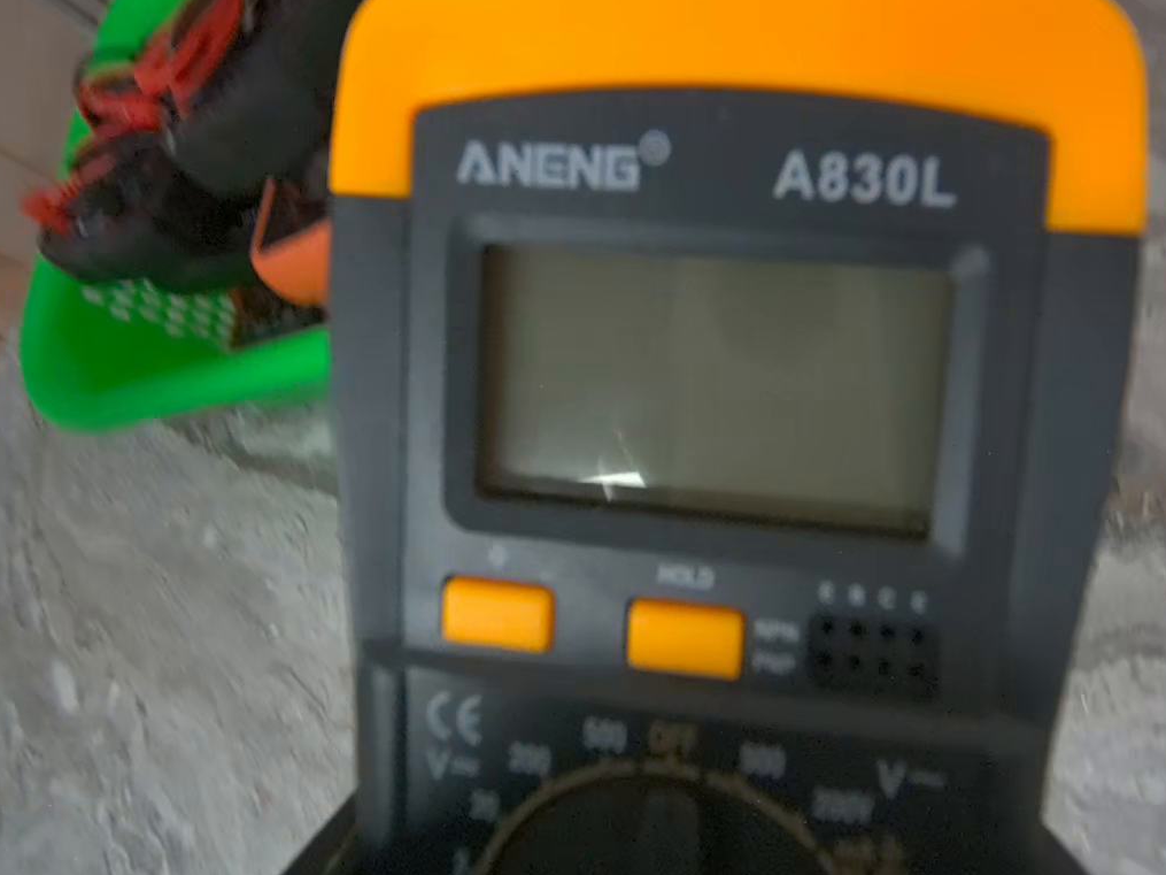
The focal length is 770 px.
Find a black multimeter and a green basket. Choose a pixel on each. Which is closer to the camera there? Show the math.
Black multimeter: at (741, 210), depth ≈ 6.3 cm
Green basket: at (121, 350), depth ≈ 34.0 cm
Comparison: 6.3 < 34.0
Closer to the camera: black multimeter
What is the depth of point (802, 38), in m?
0.06
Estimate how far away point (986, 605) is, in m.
0.06
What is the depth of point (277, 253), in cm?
27.4
